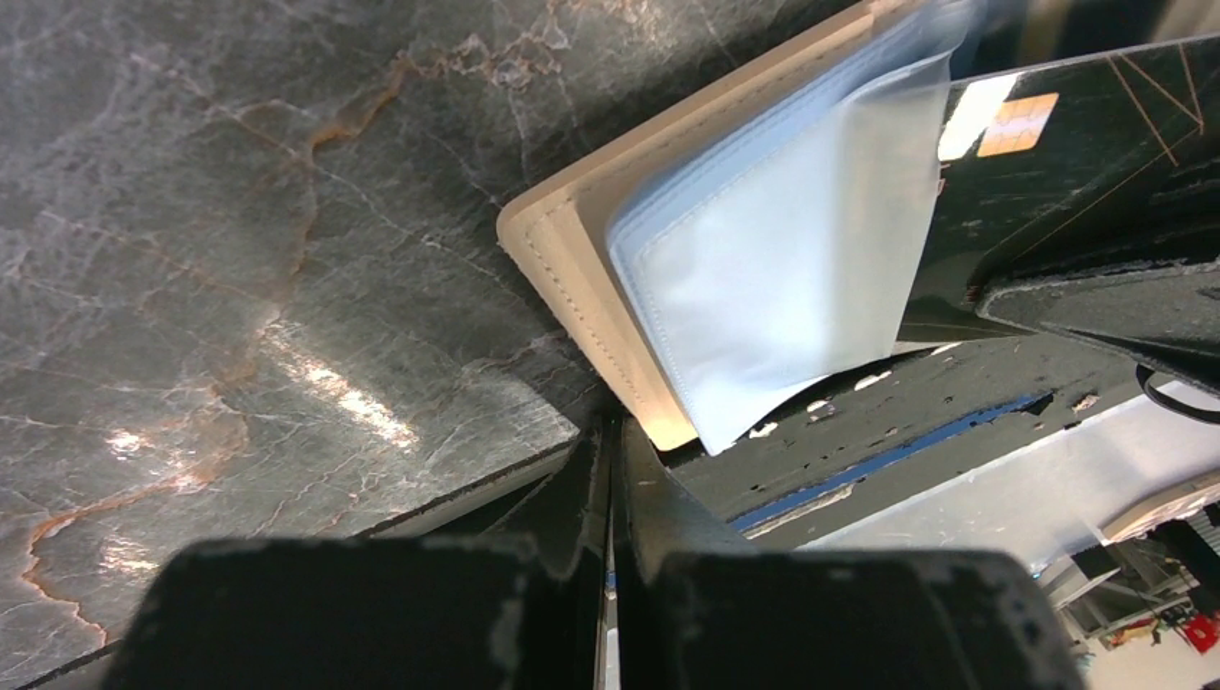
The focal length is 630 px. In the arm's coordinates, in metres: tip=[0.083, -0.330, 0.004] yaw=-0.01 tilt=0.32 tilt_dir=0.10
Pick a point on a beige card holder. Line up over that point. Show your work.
Beige card holder: at (553, 222)
Going straight down, the gripper lands at: (611, 424)
Gap right in the picture ~ -0.011 m
Gap up in the picture ~ 0.069 m
Picture right, in the arm's axes = (cos(yaw), sin(yaw)) = (cos(-0.01), sin(-0.01)) = (1.000, -0.010)
Picture up, in the arm's axes = (-sin(yaw), cos(yaw)) = (0.010, 1.000)
Move = gap right * picture right + gap up * picture up = -0.011 * (1.000, -0.010) + 0.069 * (0.010, 1.000) = (-0.010, 0.069) m
New position = tip + move = (0.083, -0.330) + (-0.010, 0.069) = (0.073, -0.261) m
Length of the move = sqrt((-0.010)**2 + 0.069**2) = 0.070 m
Lined up already (within 0.02 m)? 0.070 >= 0.02, so no
